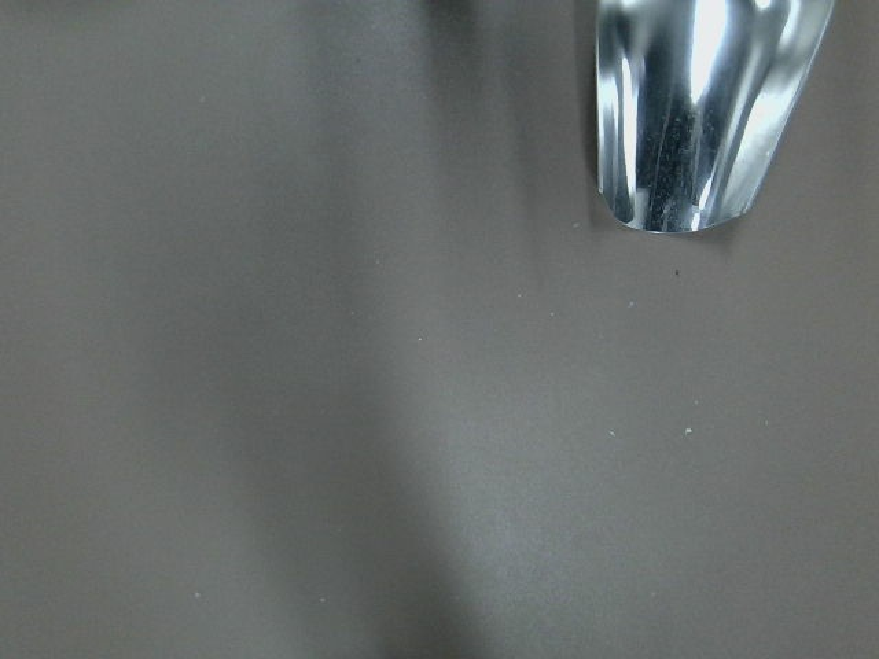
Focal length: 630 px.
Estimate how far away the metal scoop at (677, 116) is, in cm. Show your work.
Real span ≈ 8.3 cm
Edges: (598, 116), (789, 116)
Span in pixels = 789 - 598 = 191 px
Depth = focal length × real span / span in pixels = 630 × 8.3 / 191 = 27.4 cm
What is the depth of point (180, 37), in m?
0.307
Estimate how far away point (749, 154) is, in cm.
28.4
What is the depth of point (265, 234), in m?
0.315
